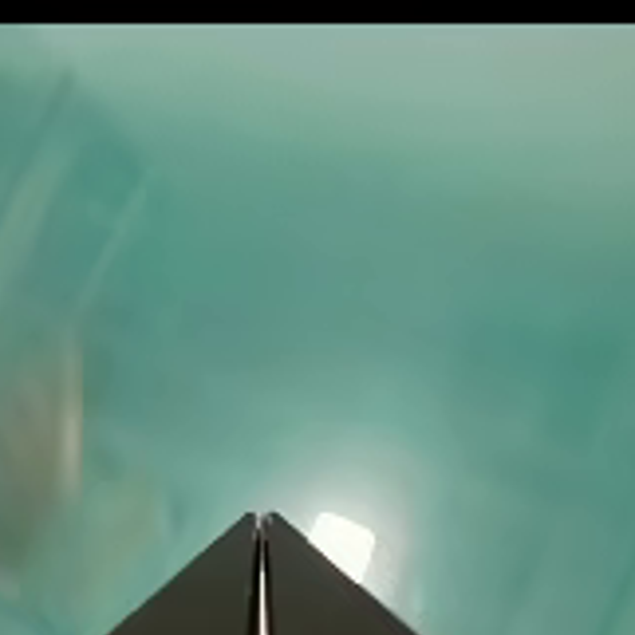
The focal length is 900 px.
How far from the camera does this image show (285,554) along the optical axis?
14.3 cm

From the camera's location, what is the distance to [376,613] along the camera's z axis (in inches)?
4.64

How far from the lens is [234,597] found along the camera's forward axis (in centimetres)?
12.6

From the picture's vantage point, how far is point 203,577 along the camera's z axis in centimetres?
13.1

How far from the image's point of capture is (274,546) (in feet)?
0.479

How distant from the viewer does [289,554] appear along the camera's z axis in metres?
0.143

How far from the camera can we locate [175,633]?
112mm

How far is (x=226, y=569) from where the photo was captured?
135mm
